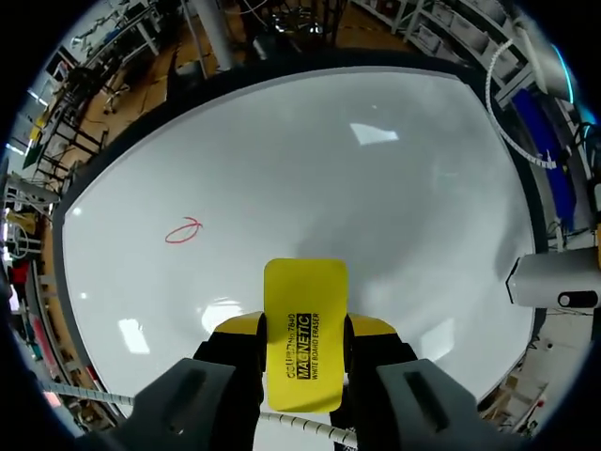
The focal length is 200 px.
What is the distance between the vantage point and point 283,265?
0.098 m

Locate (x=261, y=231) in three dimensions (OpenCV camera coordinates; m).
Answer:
(-0.038, 0.002, 0.170)

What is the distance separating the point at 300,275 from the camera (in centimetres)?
9.6

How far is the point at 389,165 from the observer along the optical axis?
178 millimetres

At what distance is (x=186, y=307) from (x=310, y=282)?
0.483ft

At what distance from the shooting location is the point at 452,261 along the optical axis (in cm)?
16.7

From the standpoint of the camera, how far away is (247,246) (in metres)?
0.169

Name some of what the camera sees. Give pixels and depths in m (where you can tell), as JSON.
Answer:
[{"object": "probe", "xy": [559, 283]}, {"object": "eraser", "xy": [305, 333], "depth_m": 0.089}]

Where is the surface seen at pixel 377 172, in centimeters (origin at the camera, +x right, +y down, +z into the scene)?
(7.0, -5.6, 17.7)

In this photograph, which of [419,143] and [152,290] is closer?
[152,290]

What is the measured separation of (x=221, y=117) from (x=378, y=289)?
244 millimetres

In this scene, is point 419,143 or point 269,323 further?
point 419,143

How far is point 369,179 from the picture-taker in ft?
0.578

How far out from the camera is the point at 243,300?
0.163 metres

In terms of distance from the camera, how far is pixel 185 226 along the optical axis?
0.170 metres

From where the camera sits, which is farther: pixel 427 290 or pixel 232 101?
pixel 232 101

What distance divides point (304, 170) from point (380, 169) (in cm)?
7.4

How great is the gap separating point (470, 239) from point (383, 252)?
120mm
